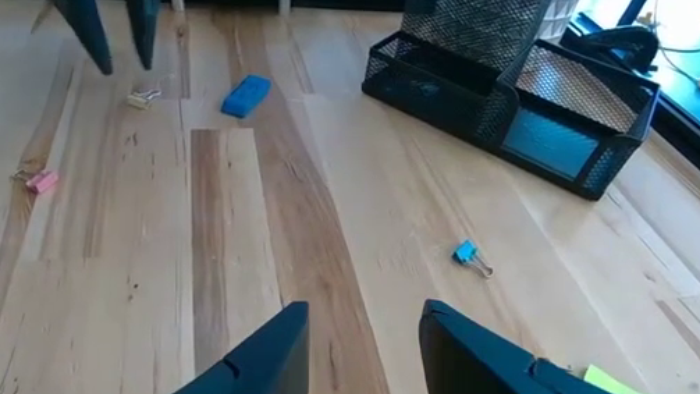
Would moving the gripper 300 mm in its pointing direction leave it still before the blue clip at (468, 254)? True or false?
False

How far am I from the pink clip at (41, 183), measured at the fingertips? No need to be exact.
248 mm

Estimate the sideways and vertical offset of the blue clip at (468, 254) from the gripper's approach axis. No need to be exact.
Right 71 mm; down 45 mm

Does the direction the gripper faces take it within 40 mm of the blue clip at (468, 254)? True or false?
False

